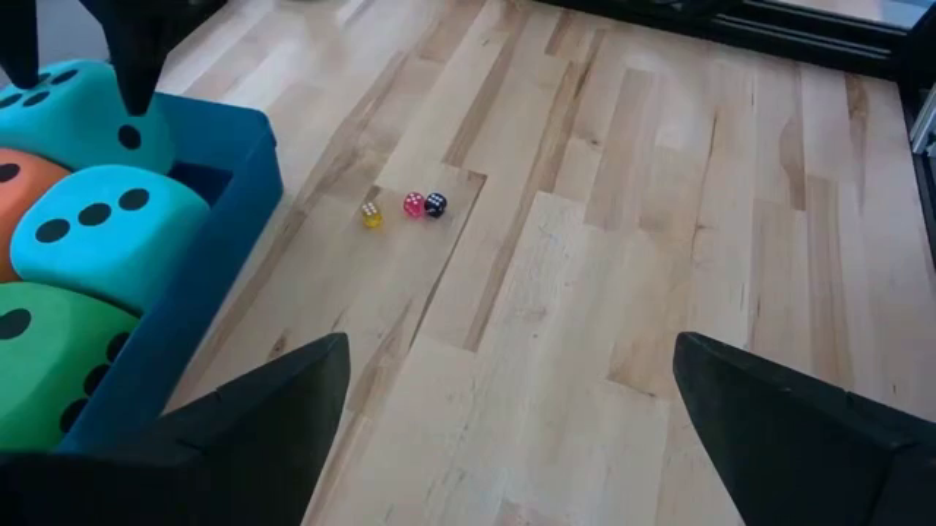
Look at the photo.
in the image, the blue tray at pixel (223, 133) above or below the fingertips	above
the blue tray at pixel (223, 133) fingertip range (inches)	13.6
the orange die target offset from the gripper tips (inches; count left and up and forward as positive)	(11.1, 0.4, 7.6)
